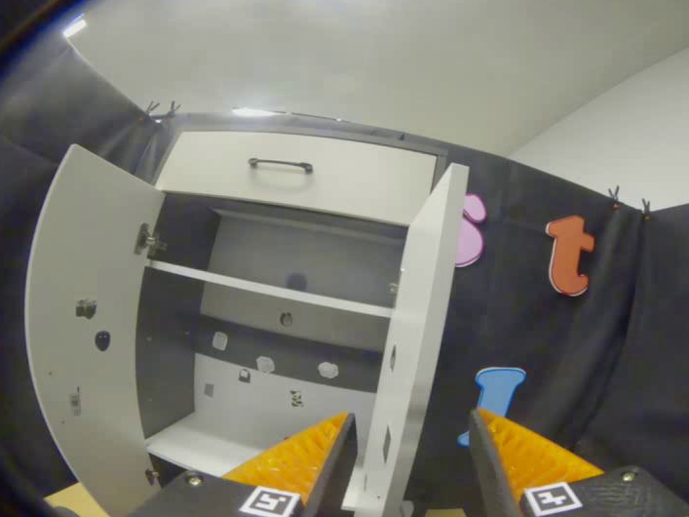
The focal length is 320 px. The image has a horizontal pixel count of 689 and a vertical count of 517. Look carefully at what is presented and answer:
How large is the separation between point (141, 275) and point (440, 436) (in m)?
0.838

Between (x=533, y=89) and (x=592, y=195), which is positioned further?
(x=533, y=89)

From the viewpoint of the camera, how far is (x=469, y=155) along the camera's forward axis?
34.41 inches

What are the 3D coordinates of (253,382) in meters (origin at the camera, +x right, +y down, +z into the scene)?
(-0.251, 0.355, 0.741)

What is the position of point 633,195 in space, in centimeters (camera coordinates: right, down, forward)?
(116.7, -34.2, 87.2)

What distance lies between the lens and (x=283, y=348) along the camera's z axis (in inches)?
29.63

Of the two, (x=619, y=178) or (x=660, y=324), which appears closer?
(x=660, y=324)

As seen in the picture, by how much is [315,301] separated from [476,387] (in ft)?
1.748

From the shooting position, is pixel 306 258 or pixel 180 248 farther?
pixel 306 258

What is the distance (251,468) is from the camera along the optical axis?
0.086m

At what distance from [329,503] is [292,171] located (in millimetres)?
518

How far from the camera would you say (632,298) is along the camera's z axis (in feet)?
2.090

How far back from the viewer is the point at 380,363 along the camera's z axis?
720 millimetres

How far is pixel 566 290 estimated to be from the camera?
69.9 cm

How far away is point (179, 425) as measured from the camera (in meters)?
0.648

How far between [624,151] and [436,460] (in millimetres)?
1707

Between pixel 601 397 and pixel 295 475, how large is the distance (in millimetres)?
974

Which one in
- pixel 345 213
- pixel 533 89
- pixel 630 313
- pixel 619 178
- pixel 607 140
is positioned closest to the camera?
pixel 345 213

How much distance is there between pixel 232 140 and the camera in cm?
53.8

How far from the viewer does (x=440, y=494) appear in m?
0.665

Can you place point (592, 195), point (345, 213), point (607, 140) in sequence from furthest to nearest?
point (607, 140)
point (592, 195)
point (345, 213)

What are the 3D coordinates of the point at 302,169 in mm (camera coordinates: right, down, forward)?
(-76, -171, 516)

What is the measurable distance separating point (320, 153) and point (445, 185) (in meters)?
0.329
